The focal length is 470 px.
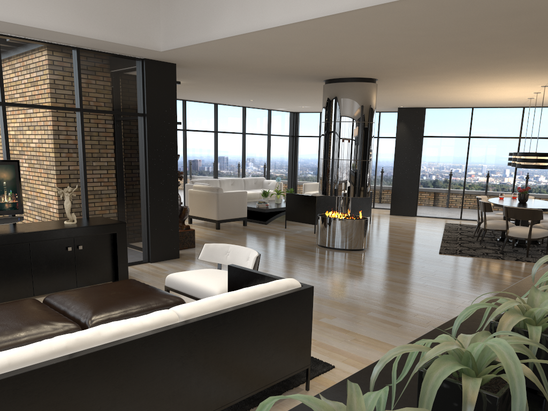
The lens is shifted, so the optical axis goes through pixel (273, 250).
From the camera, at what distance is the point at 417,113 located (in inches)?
463

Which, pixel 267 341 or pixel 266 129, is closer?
pixel 267 341

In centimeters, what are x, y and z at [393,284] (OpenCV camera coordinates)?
(150, 42, 594)

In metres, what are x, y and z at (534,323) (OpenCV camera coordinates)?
(0.63, 0.18, 1.14)

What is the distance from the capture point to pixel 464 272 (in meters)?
6.62

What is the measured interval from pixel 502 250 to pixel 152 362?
283 inches

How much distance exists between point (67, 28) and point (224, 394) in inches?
167

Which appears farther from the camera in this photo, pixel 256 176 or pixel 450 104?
pixel 256 176

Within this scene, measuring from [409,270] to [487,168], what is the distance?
6297 mm

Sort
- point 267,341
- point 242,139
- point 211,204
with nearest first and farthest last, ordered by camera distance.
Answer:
point 267,341 < point 211,204 < point 242,139

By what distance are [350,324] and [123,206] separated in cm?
356

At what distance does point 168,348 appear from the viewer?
233 centimetres

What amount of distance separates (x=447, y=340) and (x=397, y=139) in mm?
11817

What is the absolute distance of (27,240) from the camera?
15.7ft

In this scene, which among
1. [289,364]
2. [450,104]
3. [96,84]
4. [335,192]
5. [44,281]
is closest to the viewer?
[289,364]

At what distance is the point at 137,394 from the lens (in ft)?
7.34

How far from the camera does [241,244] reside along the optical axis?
321 inches

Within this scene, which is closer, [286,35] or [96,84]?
[286,35]

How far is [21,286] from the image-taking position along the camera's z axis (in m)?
4.91

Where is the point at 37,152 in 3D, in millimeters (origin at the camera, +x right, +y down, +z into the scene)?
(-2733, -1134, 5465)

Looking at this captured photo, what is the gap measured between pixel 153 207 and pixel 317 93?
4.57 meters

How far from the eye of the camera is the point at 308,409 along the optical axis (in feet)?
3.36

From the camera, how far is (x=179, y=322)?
2.39 m
